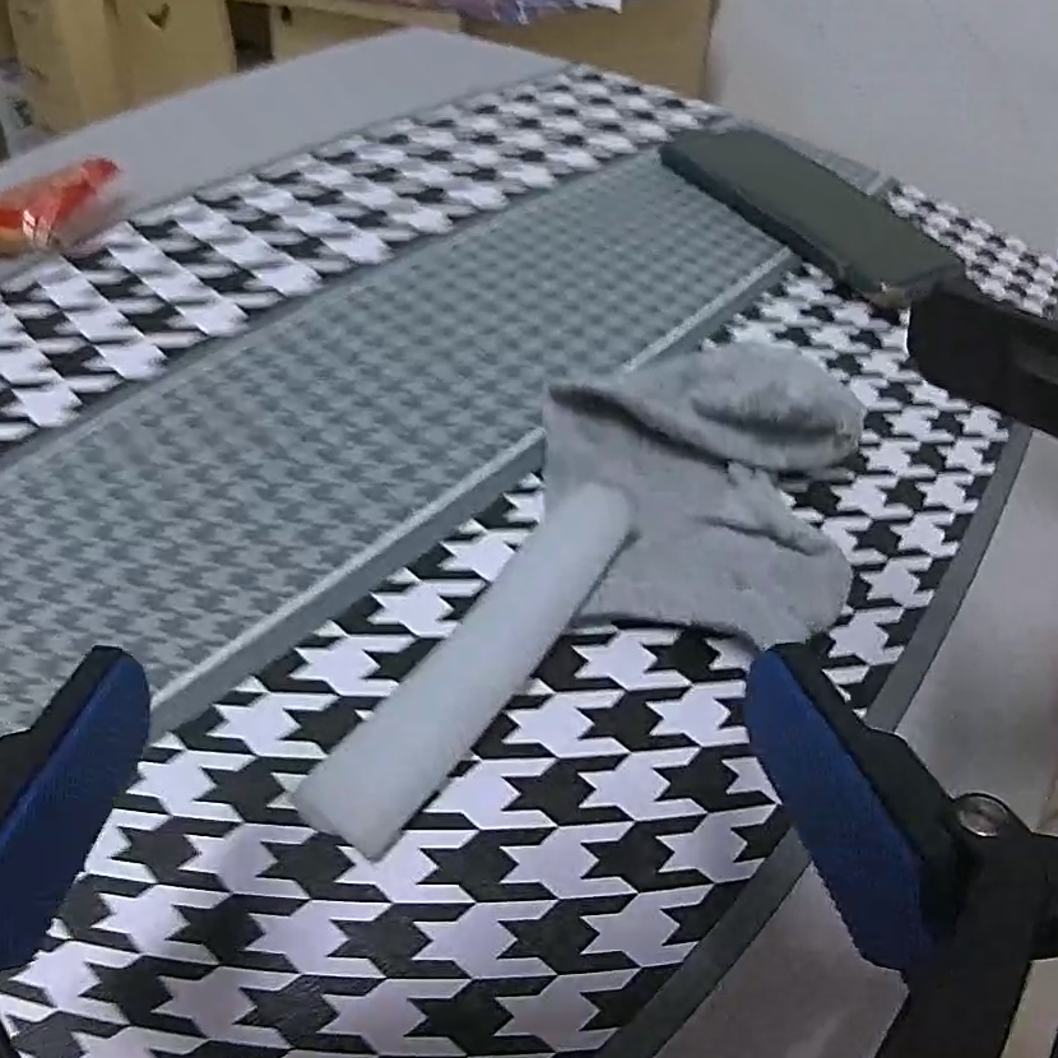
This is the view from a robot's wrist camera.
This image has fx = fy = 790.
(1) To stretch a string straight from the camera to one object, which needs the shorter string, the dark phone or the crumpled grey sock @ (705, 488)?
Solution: the crumpled grey sock
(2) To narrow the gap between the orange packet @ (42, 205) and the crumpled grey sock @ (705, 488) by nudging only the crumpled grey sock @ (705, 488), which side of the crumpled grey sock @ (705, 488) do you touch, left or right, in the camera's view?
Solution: right
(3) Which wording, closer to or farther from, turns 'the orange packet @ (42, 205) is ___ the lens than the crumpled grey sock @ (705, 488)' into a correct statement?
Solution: farther from
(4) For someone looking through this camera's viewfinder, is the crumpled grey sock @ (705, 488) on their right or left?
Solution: right
